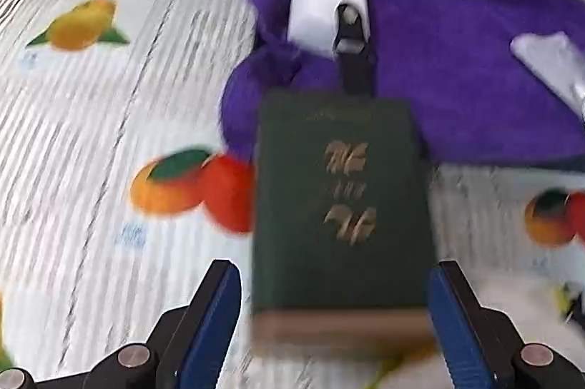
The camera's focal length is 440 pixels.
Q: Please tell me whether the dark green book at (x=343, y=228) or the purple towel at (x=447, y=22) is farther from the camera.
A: The purple towel
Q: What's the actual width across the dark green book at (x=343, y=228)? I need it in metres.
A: 0.074 m
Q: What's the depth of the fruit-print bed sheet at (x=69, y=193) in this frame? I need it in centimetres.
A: 22.5 cm
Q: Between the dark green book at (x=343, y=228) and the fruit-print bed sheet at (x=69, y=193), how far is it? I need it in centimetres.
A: 16.7 cm
